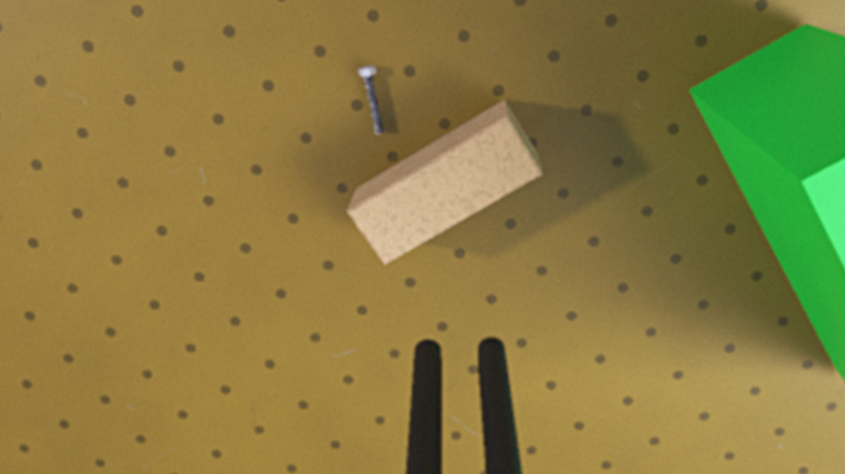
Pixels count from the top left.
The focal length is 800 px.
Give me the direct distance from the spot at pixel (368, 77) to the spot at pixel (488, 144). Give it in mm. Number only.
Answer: 46
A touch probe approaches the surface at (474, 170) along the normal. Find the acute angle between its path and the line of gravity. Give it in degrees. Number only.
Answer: 0
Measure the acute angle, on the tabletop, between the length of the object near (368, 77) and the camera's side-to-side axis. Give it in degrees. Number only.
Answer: 79
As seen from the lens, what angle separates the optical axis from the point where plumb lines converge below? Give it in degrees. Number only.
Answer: 22
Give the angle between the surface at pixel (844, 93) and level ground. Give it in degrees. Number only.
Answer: 90
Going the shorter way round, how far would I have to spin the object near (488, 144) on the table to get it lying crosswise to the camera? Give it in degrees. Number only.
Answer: 33
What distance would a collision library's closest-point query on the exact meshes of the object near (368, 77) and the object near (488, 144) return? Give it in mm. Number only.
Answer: 12
